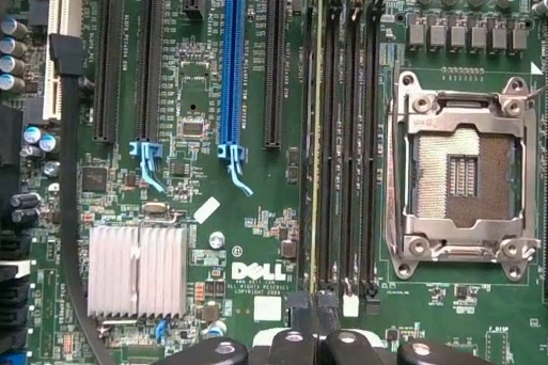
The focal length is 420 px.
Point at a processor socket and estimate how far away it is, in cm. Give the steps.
Location: (462, 202)
Edge pixels: (462, 92), (462, 262)
Size in pixels = 262 - 92 = 170 px
True size ≈ 8.4 cm
Distance = focal length × true size / size in pixels = 420 × 8.4 / 170 = 20.8 cm
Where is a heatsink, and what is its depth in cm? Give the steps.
Location: (137, 263)
Edge pixels: (89, 270), (185, 272)
Size in pixels = √((185 - 89)² + (272 - 270)²) = 96 px
True size ≈ 4.5 cm
Distance = focal length × true size / size in pixels = 420 × 4.5 / 96 = 19.7 cm
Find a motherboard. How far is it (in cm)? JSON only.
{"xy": [331, 121], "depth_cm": 20.9}
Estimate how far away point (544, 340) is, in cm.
21.0
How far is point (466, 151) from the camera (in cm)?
20.9
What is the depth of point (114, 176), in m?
0.208
